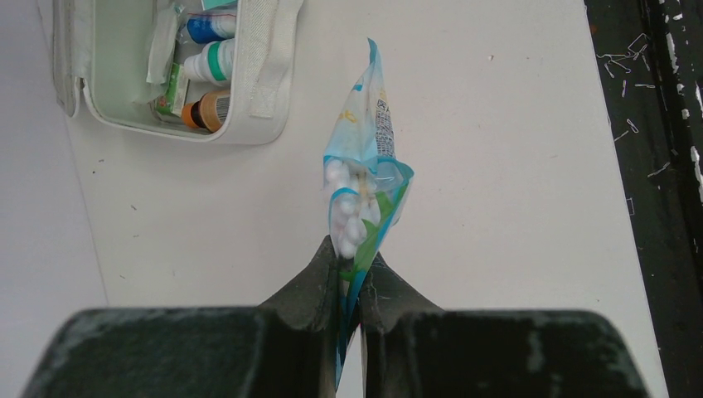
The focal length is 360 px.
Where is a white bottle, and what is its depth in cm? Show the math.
Pixel: (208, 66)
Edges: (207, 81), (210, 43)
Size in the image = √((210 − 207)² + (81 − 43)²) = 38 px
Actual size ≈ 3.7 cm
Distance = focal length × actual size / size in the image = 360 × 3.7 / 38 = 35.1 cm
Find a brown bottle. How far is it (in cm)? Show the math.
Pixel: (203, 115)
Edges: (201, 128), (209, 93)
Size in the image = √((209 − 201)² + (128 − 93)²) = 36 px
Actual size ≈ 3.9 cm
Distance = focal length × actual size / size in the image = 360 × 3.9 / 36 = 39.0 cm
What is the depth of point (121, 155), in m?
0.520
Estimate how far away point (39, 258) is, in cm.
51.2
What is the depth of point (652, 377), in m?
0.271
